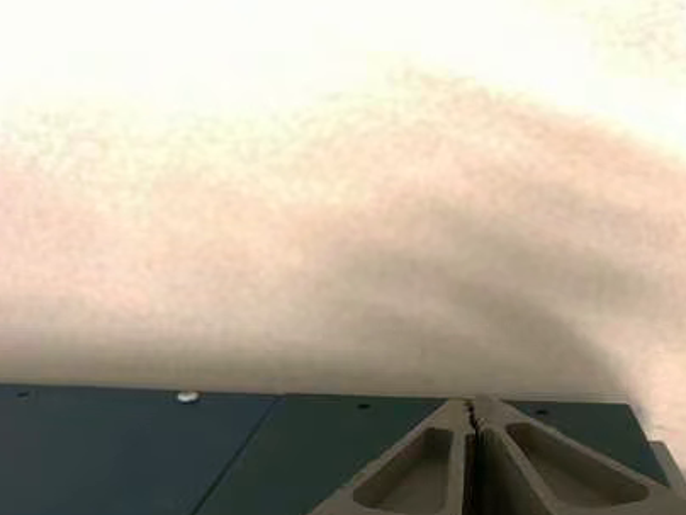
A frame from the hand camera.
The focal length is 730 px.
Does pixel (248, 447) appear deeper in the image than pixel (243, 311)? Yes or no? Answer: No
the depth at pixel (43, 240)? Answer: 22.9 cm
How far would I have to move to get from pixel (348, 160) to pixel (248, 447) in a straight line? Answer: 8.3 cm
how far away is pixel (233, 38) from the camera in this shot Answer: 20.6 cm
